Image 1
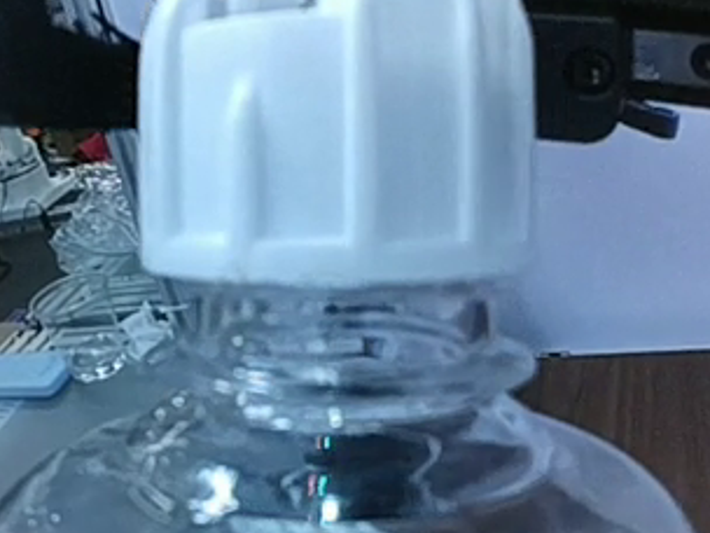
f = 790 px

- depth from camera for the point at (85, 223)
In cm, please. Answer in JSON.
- {"estimate_cm": 105.3}
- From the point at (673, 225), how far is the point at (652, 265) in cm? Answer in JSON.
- {"estimate_cm": 4.0}
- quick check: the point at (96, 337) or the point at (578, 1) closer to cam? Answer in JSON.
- {"estimate": "point at (578, 1)"}
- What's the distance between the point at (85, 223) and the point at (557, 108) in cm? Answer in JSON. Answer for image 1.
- {"estimate_cm": 102.1}
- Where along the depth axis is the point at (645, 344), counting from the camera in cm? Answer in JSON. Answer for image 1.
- {"estimate_cm": 67.8}
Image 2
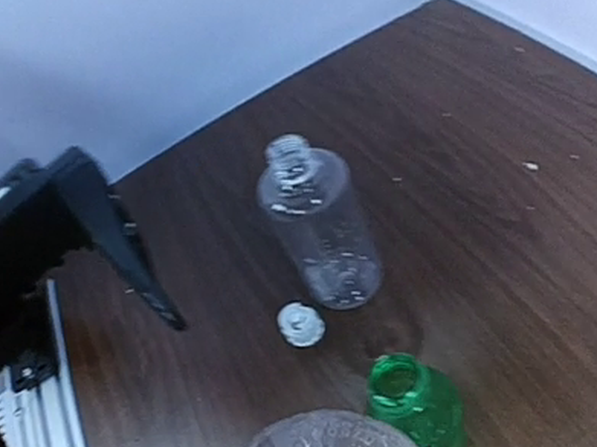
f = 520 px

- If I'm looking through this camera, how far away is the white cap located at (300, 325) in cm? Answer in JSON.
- {"estimate_cm": 44.0}
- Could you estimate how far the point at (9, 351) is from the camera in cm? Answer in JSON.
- {"estimate_cm": 21.8}
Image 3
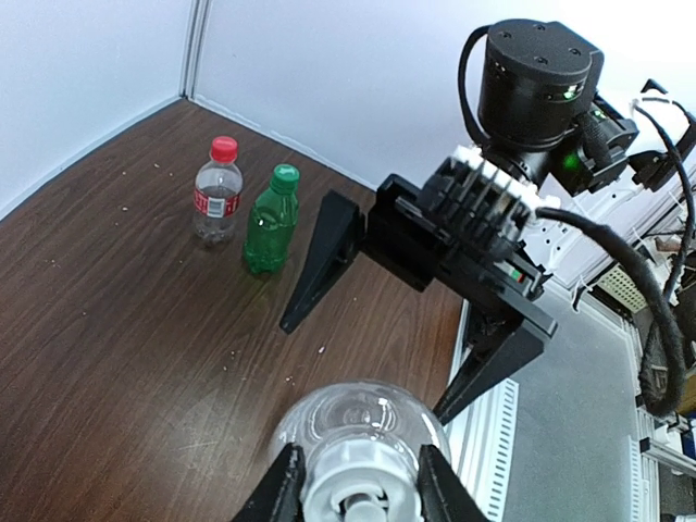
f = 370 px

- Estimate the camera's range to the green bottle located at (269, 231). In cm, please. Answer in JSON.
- {"estimate_cm": 42.6}
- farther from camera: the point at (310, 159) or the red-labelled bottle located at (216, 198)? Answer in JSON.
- {"estimate": "point at (310, 159)"}
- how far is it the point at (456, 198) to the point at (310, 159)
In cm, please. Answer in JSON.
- {"estimate_cm": 62.7}
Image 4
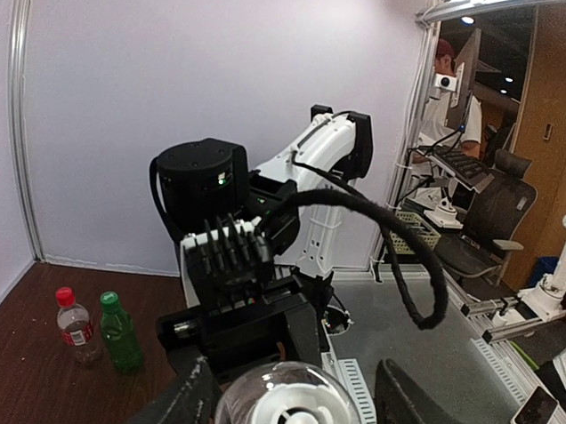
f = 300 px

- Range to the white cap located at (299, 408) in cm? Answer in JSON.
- {"estimate_cm": 7.8}
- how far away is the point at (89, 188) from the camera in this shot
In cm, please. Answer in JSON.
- {"estimate_cm": 65.5}
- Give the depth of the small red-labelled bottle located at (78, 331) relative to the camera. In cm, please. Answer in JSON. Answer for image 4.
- {"estimate_cm": 38.8}
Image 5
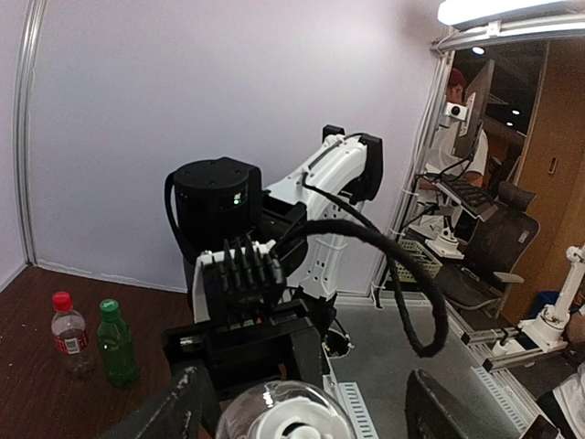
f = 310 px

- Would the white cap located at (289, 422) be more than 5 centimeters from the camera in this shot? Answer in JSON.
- {"estimate": true}
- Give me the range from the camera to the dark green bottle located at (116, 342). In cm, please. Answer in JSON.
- {"estimate_cm": 38.6}
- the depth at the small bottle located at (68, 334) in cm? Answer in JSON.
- {"estimate_cm": 36.3}
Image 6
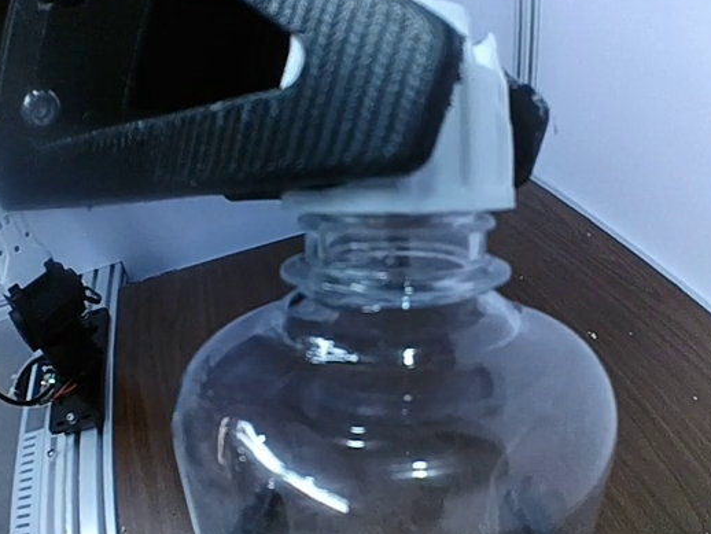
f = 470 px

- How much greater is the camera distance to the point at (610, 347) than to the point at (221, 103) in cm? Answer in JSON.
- {"estimate_cm": 40.6}
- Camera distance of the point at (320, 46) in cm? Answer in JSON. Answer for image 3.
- {"estimate_cm": 59.0}
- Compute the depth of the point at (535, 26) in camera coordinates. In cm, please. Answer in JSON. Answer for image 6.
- {"estimate_cm": 67.2}
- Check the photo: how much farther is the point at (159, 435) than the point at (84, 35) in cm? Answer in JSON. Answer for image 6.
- {"estimate_cm": 36.4}
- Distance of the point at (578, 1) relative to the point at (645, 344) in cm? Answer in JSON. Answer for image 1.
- {"estimate_cm": 62.6}
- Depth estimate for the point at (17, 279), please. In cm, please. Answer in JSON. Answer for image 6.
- {"estimate_cm": 37.9}
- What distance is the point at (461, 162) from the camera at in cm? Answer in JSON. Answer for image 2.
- {"estimate_cm": 52.0}
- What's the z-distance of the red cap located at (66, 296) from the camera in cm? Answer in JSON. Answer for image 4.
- {"estimate_cm": 37.3}
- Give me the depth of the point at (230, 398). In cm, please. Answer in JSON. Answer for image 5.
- {"estimate_cm": 19.1}
